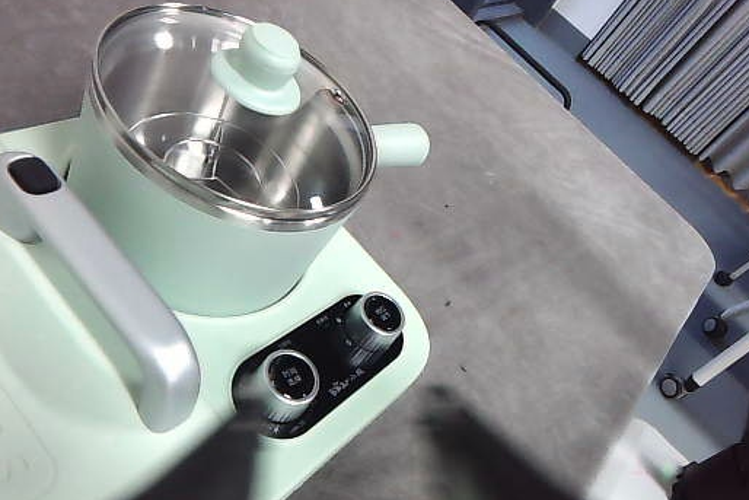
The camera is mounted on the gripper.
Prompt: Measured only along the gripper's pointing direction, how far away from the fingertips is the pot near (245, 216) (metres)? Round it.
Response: 0.19 m

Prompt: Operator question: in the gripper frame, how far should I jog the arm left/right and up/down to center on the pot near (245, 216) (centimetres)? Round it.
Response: left by 5 cm, down by 2 cm

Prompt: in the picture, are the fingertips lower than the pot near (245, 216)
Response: yes

